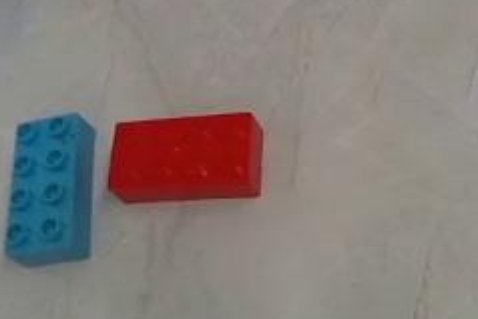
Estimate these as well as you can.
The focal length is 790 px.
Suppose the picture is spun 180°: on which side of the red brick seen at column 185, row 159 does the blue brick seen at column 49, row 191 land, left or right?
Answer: right
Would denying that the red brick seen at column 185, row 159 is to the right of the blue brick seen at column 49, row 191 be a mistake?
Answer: yes
